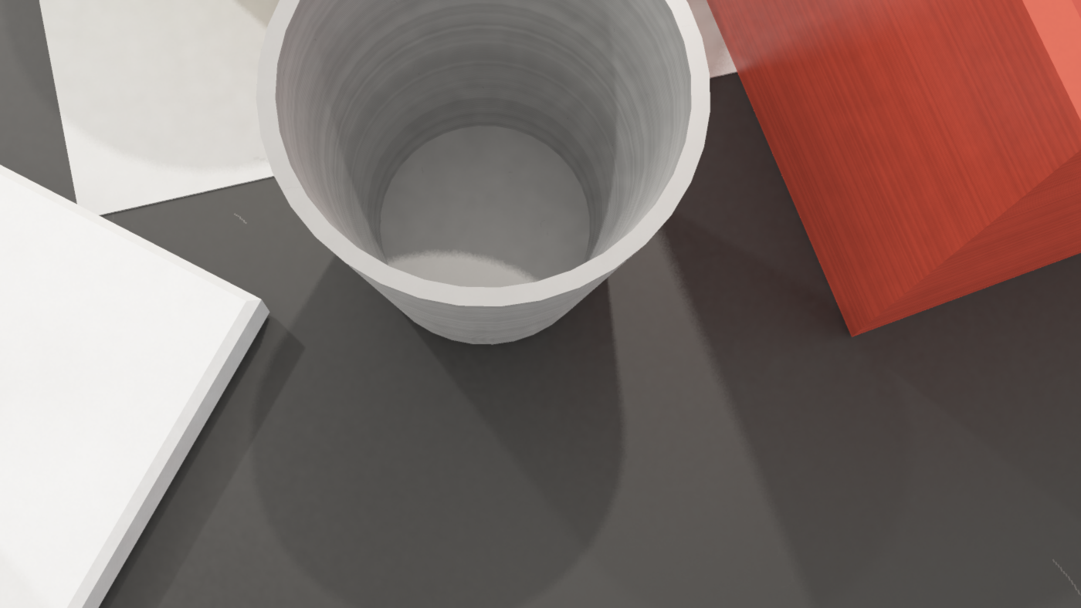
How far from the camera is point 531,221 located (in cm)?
29.3

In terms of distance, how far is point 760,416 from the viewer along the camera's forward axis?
29.0 cm

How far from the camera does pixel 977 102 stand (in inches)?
8.03

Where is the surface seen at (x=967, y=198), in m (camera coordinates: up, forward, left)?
(0.017, 0.218, -0.068)

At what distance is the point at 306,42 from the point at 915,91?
0.100 metres

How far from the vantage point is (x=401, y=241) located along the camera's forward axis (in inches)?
11.47

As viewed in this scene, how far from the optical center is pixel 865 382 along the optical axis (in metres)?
0.293

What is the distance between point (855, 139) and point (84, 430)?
0.519 feet

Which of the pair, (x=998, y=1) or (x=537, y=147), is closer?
(x=998, y=1)

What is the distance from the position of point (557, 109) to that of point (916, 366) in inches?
3.70

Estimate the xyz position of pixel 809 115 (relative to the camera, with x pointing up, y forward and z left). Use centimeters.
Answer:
(3.7, 27.3, -5.3)

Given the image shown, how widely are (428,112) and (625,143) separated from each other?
48mm

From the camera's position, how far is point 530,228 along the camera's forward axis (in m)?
0.293

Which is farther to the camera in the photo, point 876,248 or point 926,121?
point 876,248

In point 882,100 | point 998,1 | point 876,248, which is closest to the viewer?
point 998,1

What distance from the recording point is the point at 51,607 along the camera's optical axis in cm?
26.1

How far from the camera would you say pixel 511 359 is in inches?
11.46

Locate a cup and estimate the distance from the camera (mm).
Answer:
(483, 145), 297 mm
